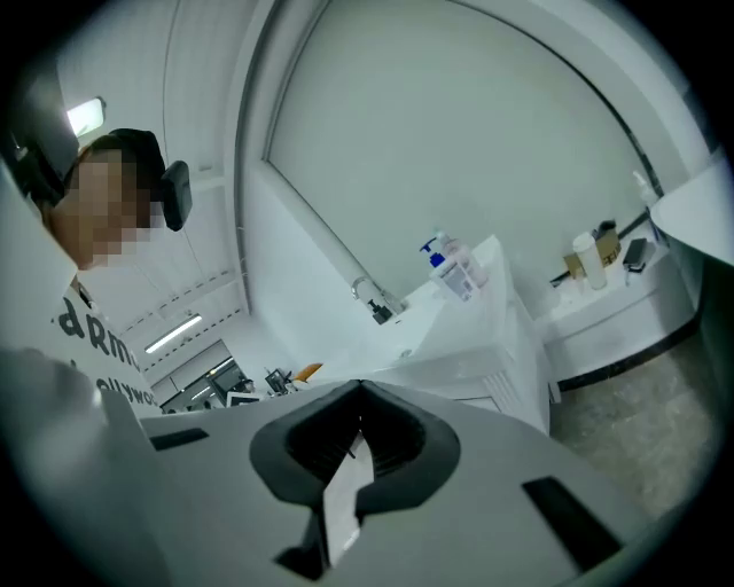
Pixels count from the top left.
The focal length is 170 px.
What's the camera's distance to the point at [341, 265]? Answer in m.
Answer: around 1.10 m
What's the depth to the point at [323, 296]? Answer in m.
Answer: around 1.34 m
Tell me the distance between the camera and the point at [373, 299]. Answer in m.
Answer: around 0.90 m
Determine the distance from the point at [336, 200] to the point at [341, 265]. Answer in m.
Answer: around 0.43 m
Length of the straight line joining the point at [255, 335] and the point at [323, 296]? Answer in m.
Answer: around 3.64 m
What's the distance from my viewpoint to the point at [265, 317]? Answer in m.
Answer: around 3.39 m
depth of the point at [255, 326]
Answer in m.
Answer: around 3.98 m
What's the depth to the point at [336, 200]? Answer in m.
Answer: around 1.02 m
